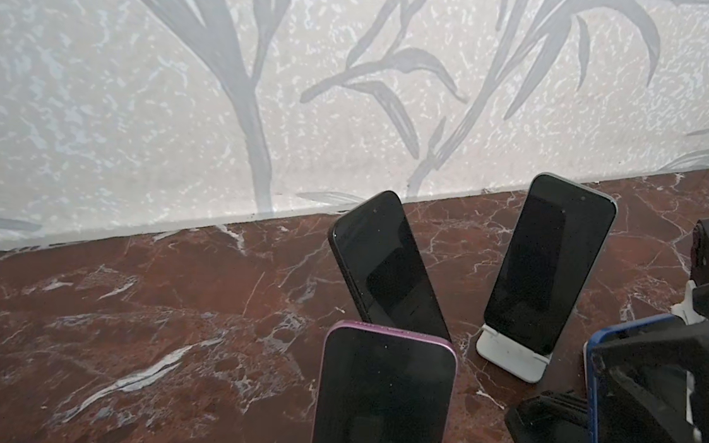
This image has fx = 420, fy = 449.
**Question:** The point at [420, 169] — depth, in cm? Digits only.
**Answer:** 60.2

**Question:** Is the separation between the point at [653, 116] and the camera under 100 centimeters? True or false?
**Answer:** True

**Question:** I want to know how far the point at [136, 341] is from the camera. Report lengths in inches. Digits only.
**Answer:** 16.3

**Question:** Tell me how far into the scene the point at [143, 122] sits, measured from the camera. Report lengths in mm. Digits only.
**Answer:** 501

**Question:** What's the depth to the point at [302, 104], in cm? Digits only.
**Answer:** 52.1

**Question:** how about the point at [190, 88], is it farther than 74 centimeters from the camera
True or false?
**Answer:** False

